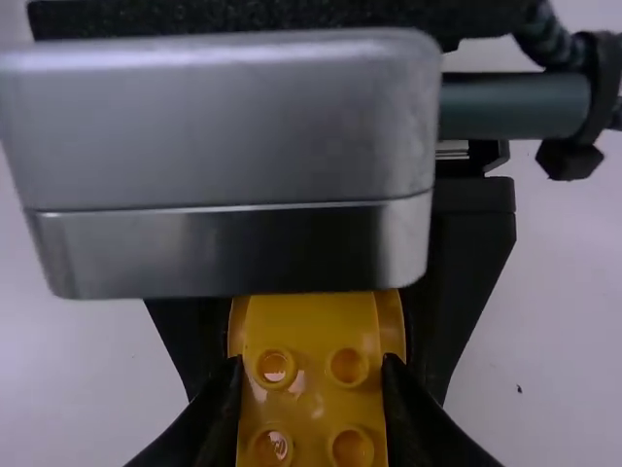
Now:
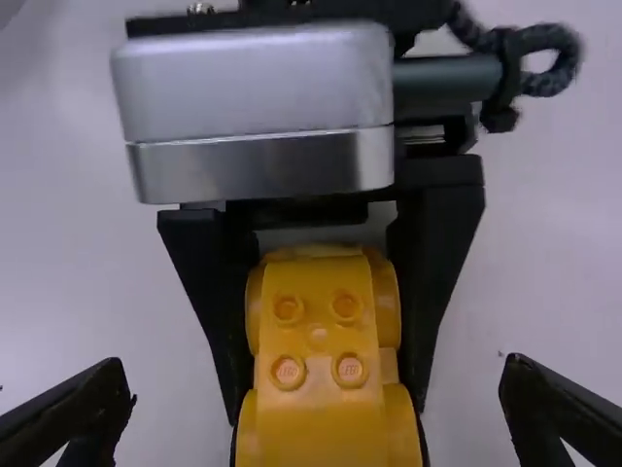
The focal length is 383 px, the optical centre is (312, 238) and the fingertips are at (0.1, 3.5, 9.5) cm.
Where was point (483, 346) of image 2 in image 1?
[500, 380]
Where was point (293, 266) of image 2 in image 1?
[282, 300]
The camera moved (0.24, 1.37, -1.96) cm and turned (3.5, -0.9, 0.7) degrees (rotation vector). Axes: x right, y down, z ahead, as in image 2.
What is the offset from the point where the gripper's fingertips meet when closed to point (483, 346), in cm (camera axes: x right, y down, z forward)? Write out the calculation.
In image 1: (500, 380)
Lens distortion: small
Without the rotation = (500, 380) rotated by (-3.5, 0.9, -0.7) degrees = (514, 406)
Disparity in y = 406 - 346 = 60 px
Pixels from centre = 406 - 238 = 168 px
Depth = (focal length · move down - pixels from centre · move ahead) / disparity = (383 · 1.37 - 168 · (-1.96)) / 60 = (524.71 - (-329.28)) / 60 = 853.99 / 60 = 14.2 cm
Right of the camera = (x - centre x) · depth / focal length = (483 - 312) · 14.2 / 383 = 6.3 cm
Down from the camera = (y - centre y) · depth / focal length = (346 - 238) · 14.2 / 383 = 4.0 cm
From the fingertips = (right, down, depth) - fingertips = (6.3, 4.0, 14.2) - (0.1, 3.5, 9.5) = (6.2, 0.5, 4.7) cm
Would the fingertips close on that exact spot? no
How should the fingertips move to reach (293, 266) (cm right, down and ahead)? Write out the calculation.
In image 1: (282, 300)
Lens distortion: small
Without the rotation = (282, 300) rotated by (-3.5, 0.9, -0.7) degrees = (289, 325)
Disparity in y = 325 - 266 = 59 px
Pixels from centre = 325 - 238 = 87 px
Depth = (focal length · move down - pixels from centre · move ahead) / disparity = (383 · 1.37 - 87 · (-1.96)) / 59 = (524.71 - (-170.52)) / 59 = 695.23 / 59 = 11.8 cm
Right of the camera = (x - centre x) · depth / focal length = (293 - 312) · 11.8 / 383 = -0.6 cm
Down from the camera = (y - centre y) · depth / focal length = (266 - 238) · 11.8 / 383 = 0.9 cm
From the fingertips = (right, down, depth) - fingertips = (-0.6, 0.9, 11.8) - (0.1, 3.5, 9.5) = (-0.7, -2.6, 2.3) cm
Would the fingertips close on that exact spot? no
